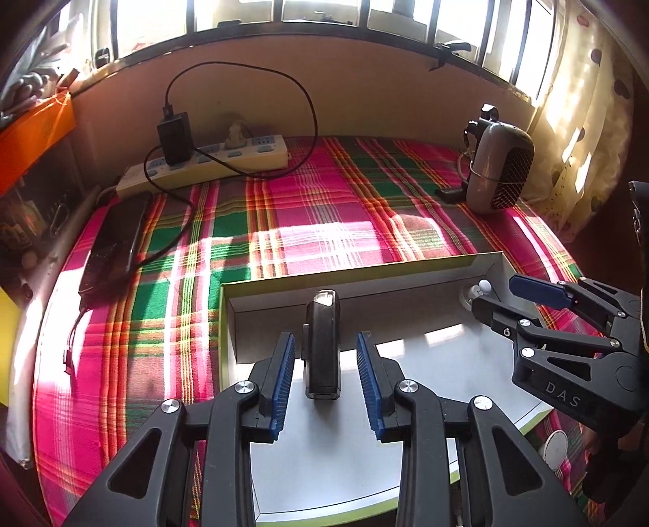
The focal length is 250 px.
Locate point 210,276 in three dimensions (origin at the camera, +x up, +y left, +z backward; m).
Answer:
(-0.001, 0.096, -0.196)

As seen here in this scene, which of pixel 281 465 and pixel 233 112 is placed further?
pixel 233 112

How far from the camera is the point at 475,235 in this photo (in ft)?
0.863

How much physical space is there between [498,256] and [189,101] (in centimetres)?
47.5

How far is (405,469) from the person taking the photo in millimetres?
48

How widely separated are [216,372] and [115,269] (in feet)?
0.478

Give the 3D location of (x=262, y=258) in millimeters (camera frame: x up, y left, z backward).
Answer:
(15, 53, -210)

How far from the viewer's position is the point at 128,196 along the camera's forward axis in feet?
0.836

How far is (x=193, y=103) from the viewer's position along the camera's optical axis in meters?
0.293

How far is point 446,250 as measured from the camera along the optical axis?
0.780 ft

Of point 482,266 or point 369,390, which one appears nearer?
point 369,390

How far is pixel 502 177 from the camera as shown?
0.760ft

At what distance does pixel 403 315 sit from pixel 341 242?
8.9 centimetres

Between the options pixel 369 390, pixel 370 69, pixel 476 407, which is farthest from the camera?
pixel 370 69

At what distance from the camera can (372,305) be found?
18.9 centimetres

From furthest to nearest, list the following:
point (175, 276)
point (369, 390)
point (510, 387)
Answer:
point (175, 276) → point (510, 387) → point (369, 390)

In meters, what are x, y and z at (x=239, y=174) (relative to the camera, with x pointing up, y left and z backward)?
(0.134, 0.113, -0.300)

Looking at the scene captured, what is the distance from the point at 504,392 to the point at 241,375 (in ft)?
0.655

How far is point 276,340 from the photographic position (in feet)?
0.543

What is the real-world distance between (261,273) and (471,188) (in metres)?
0.276

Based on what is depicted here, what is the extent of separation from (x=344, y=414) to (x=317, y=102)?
441 mm

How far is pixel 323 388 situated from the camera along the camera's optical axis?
126mm

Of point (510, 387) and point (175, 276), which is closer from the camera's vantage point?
point (510, 387)
